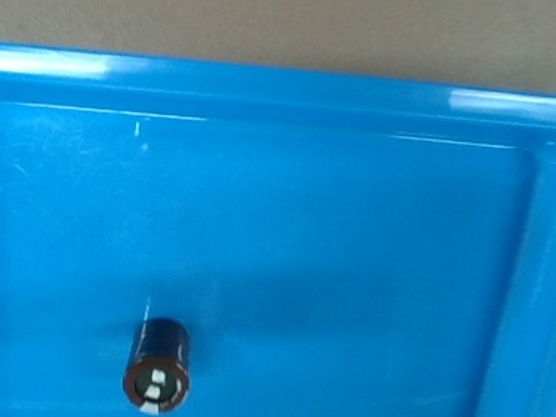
Q: distance the surface at x=434, y=272 and the surface at x=272, y=31
Roughly is fine. Reply in plain English.
A: It's about 0.14m.
Q: The surface at x=434, y=272: more than 0.6m from the lens or not? Reply YES or NO.
A: NO
Q: What is the distance between the camera and the surface at x=459, y=309? Roughly is fine. Reply in plain English.
A: The camera is 0.31m from the surface at x=459, y=309.
Q: Which is farther away in this picture, the surface at x=42, y=58 or the surface at x=265, y=61? Reply in plain English.
A: Farther: the surface at x=265, y=61
Q: the surface at x=272, y=31 further than 0.1m from cam
Reply YES or NO.
A: YES
Q: Ranking the surface at x=244, y=85 and the surface at x=524, y=320 by distance from the camera, which comes out farther? Reply in plain English.
A: That would be the surface at x=524, y=320.
Q: How far apart, point to point, are the surface at x=265, y=61 and the surface at x=459, y=309? Roughly is fine. Reply in plain English.
A: Estimated: 0.16m.
